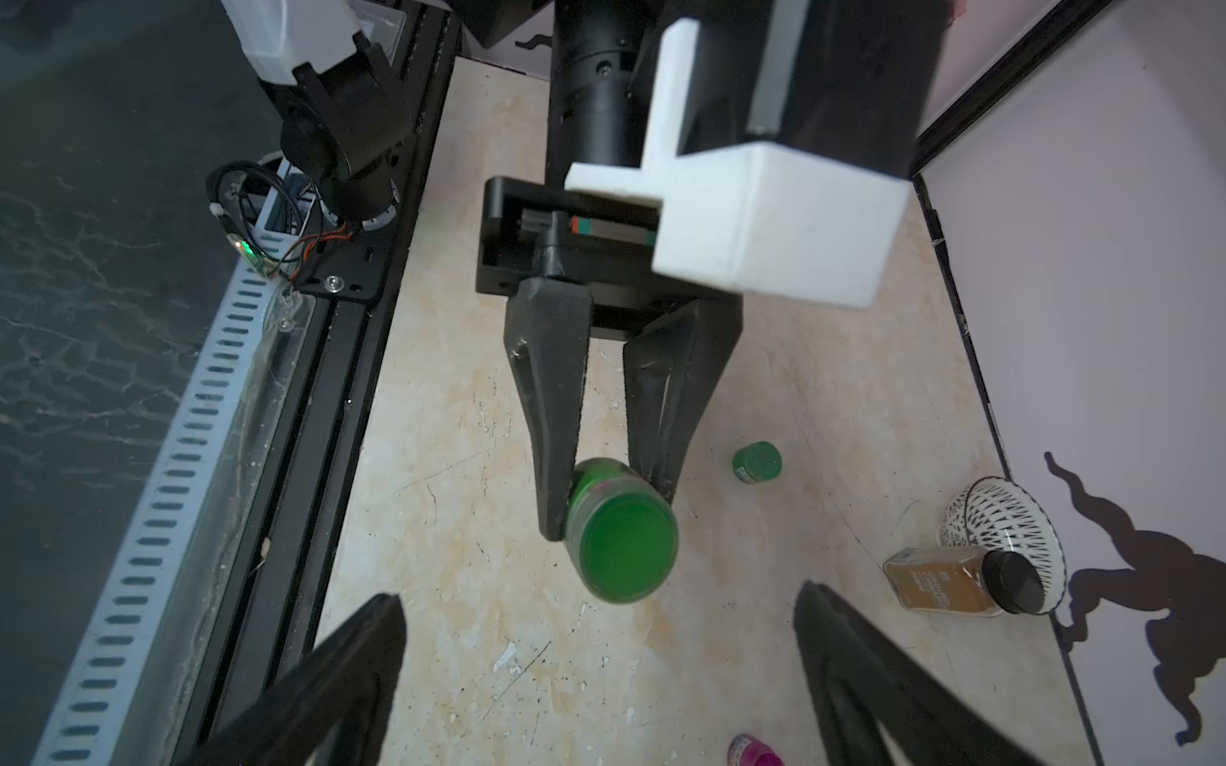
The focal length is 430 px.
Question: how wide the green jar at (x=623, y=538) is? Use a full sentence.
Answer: For the green jar at (x=623, y=538), the width is 3.5 centimeters.

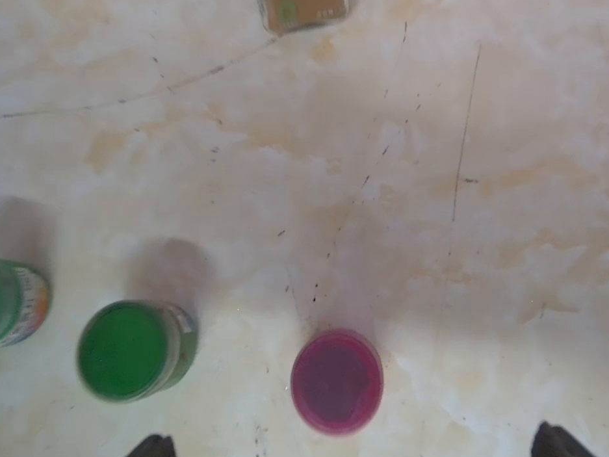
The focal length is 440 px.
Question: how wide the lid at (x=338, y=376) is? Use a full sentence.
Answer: For the lid at (x=338, y=376), the width is 3.2 centimeters.

